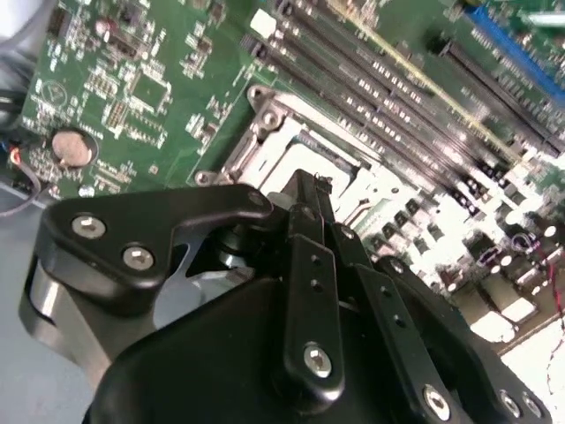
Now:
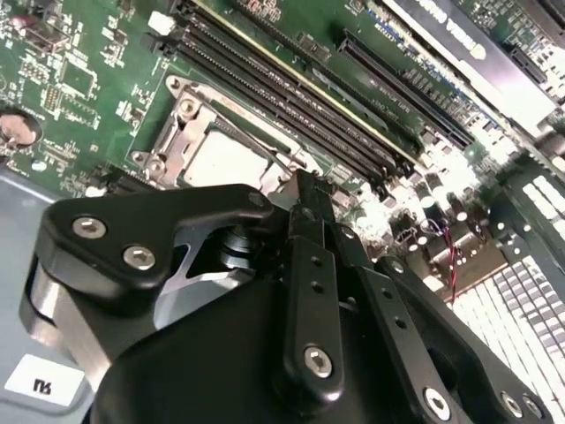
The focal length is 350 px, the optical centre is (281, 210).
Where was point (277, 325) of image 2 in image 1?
on the gripper
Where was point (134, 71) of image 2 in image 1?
[214, 82]
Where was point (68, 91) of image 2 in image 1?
[135, 106]
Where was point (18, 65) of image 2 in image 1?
[84, 78]
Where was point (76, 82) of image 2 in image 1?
[146, 95]
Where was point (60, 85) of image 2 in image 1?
[128, 99]
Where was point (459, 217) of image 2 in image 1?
[547, 233]
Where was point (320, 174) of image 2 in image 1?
[400, 191]
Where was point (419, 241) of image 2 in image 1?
[503, 261]
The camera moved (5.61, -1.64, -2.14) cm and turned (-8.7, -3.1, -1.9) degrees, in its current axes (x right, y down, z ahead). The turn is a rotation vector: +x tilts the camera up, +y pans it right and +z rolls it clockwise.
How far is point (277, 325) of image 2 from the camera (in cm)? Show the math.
Match in image 1: it moves with the camera, so can't triangulate
Depth ≈ 7.3 cm
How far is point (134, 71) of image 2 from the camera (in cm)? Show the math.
Match in image 1: (214, 82)
Lens distortion: small
With the camera's turn undone = (214, 82) rotated by (8.7, 3.1, 1.9) degrees = (235, 17)
Disparity in x = 235 − 134 = 101 px
Pixels from centre = 235 − 281 = -46 px
Depth = (focal length × move right − pixels from centre × move ahead) ÷ disparity = (350 × 5.61 − (-46) × (-2.14)) ÷ 101 = (1963.5 − 98.44) ÷ 101 = 1865.06 ÷ 101 = 18.5 cm
